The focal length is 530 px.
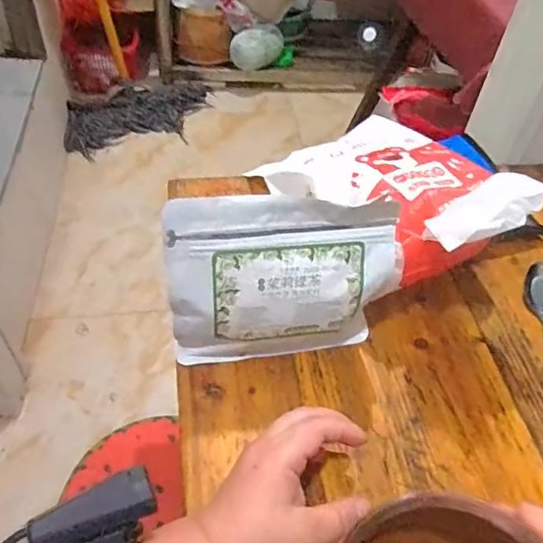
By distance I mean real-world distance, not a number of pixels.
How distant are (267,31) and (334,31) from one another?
0.35 meters

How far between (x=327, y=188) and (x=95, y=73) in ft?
4.44

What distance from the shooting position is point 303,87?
1874 mm

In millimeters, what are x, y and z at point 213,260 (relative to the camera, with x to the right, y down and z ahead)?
(-42, -8, 390)

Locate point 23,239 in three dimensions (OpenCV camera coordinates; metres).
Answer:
(-0.630, -0.082, 1.365)

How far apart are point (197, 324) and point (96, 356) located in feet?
2.40

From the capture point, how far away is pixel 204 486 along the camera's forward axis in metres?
0.39

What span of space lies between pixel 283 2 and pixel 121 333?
1.26m

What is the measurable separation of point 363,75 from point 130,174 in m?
0.98

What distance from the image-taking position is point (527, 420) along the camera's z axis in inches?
17.62

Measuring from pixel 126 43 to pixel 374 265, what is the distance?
155.5 cm

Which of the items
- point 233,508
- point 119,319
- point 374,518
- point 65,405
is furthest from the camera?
point 119,319

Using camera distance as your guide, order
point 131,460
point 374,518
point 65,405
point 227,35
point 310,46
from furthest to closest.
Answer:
point 310,46
point 227,35
point 65,405
point 131,460
point 374,518

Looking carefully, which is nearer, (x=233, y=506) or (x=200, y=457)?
(x=233, y=506)

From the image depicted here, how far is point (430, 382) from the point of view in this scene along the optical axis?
0.46 meters

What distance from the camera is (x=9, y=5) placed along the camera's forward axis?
1289 millimetres

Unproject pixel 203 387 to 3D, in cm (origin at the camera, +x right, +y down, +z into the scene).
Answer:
(-5.7, 9.9, 45.0)

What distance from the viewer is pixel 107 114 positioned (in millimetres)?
1593

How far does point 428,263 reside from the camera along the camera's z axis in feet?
1.50

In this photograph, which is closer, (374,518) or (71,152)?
(374,518)

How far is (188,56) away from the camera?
68.67 inches

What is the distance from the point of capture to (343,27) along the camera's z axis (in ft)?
6.21

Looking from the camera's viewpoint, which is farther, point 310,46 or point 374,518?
point 310,46
